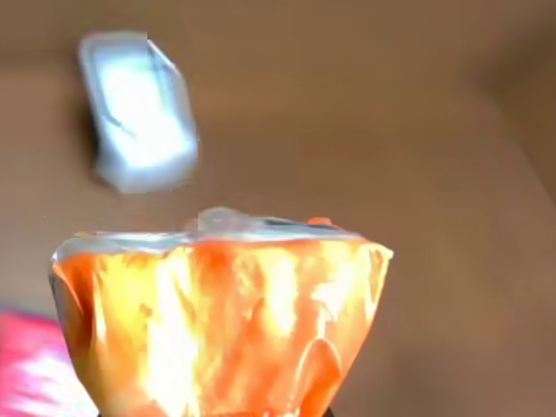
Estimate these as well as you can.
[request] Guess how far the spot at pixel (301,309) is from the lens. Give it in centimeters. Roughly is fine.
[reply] 7 cm
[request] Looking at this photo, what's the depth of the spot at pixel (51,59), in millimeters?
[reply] 549 mm
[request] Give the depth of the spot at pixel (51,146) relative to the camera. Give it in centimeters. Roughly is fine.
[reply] 51 cm
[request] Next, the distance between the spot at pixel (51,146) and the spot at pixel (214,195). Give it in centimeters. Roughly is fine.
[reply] 19 cm
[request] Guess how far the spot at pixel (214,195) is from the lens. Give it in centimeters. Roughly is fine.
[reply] 60 cm
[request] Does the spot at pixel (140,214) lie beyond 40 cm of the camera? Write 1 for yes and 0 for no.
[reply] 1
